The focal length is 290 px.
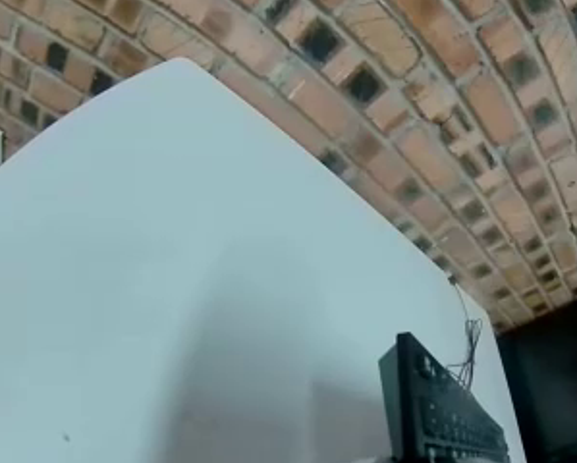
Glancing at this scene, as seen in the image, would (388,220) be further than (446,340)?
Yes

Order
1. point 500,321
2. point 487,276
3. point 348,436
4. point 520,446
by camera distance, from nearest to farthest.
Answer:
1. point 348,436
2. point 520,446
3. point 487,276
4. point 500,321

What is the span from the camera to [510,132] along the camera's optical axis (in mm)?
351

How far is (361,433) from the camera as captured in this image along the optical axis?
217mm

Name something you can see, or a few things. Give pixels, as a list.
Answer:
- keyboard (439,400)

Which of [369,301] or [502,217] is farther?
[502,217]

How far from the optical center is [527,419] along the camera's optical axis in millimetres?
417

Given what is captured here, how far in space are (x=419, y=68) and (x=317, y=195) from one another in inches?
8.33

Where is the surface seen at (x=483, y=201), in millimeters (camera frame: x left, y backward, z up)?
(-318, -429, 69)

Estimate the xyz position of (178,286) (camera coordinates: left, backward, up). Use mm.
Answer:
(81, -221, -37)

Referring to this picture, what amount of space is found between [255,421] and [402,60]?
1.375 ft

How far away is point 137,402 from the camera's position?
15.9cm

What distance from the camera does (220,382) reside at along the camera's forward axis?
0.19m

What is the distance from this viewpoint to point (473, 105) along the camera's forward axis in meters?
0.35

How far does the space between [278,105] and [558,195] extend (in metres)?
0.48

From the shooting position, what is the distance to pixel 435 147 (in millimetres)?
402

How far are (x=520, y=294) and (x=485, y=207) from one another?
0.981ft

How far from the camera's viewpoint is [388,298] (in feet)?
1.21
